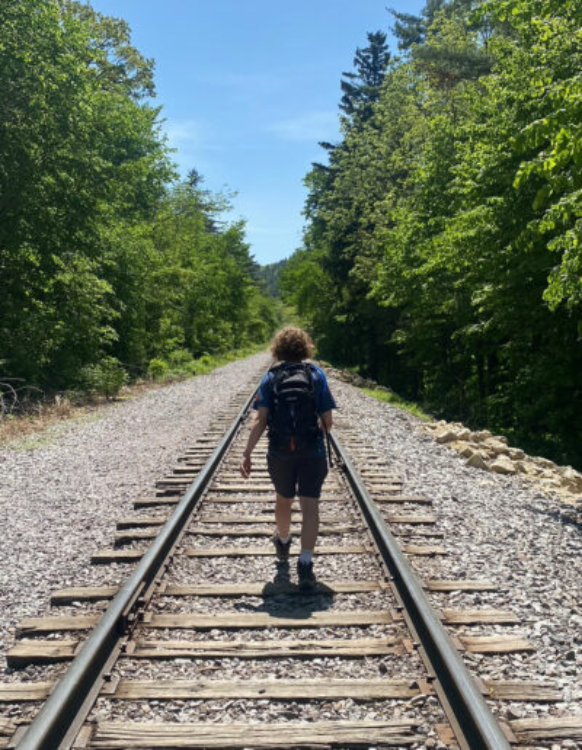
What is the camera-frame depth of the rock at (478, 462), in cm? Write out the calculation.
Edges: (466, 460), (488, 467)
Actual size parallel to the image plane ≈ 34.8 cm
Size in the image = √((488 - 466)² + (467 - 460)²) = 23 px
Focal length ≈ 650 px
Depth = focal length · actual size / size in the image = 650 · 34.8 / 23 = 983.5 cm
